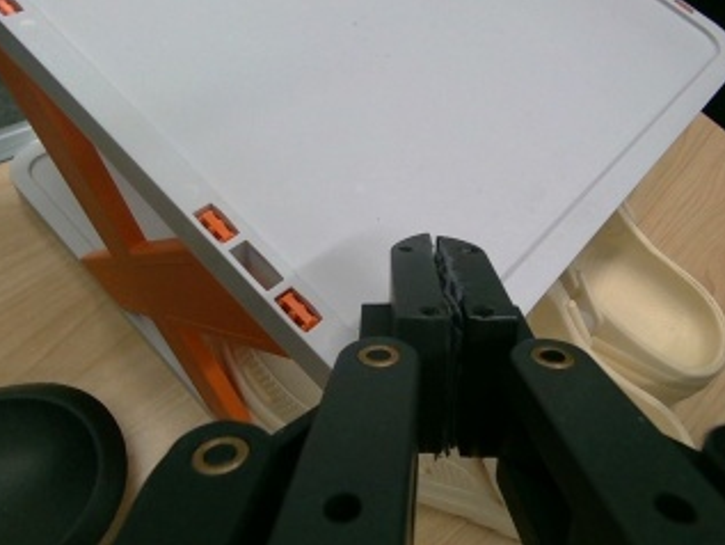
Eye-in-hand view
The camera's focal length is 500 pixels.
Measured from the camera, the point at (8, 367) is 24.6 cm away.
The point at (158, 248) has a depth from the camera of 15.0 cm.
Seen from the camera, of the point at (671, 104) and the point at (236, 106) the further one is the point at (671, 104).
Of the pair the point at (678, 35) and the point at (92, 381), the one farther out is the point at (92, 381).
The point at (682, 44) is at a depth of 20.3 cm.
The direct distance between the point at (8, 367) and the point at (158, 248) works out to 15.6 cm.
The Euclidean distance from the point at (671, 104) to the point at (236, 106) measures 15.5 cm.
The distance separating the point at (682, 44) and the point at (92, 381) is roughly 31.2 cm.
